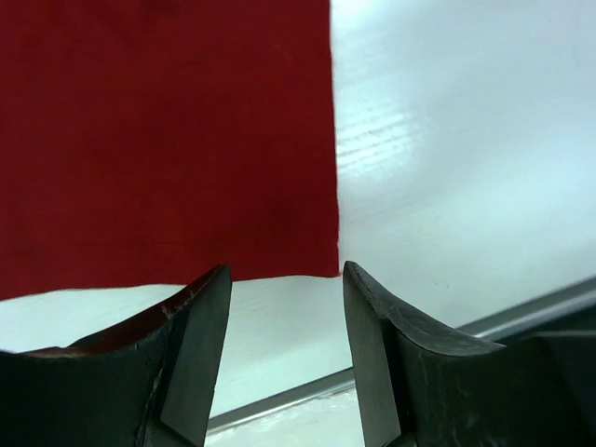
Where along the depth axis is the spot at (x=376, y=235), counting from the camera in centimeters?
19.6 centimetres
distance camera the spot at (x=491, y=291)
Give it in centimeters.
22.2 centimetres
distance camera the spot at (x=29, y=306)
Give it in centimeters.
18.3 centimetres
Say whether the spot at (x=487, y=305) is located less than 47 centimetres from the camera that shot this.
yes
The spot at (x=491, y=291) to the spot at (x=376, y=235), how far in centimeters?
8.7 centimetres
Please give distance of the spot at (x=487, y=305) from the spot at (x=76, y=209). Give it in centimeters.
23.3 centimetres
